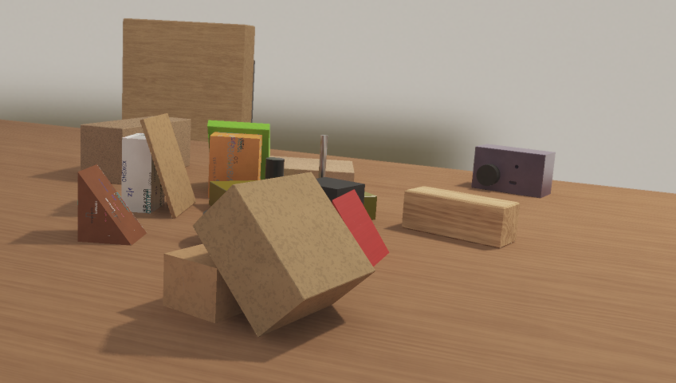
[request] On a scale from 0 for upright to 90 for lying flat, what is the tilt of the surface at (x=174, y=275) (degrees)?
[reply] 0
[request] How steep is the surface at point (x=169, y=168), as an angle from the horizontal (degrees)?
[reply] 70
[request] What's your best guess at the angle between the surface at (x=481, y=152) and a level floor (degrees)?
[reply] 90
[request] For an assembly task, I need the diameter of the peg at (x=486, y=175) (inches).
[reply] 1.2
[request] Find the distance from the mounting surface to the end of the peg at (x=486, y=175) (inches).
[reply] 0.6
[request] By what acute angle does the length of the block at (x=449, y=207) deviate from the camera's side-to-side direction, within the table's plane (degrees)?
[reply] 35
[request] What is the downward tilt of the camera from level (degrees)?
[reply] 10
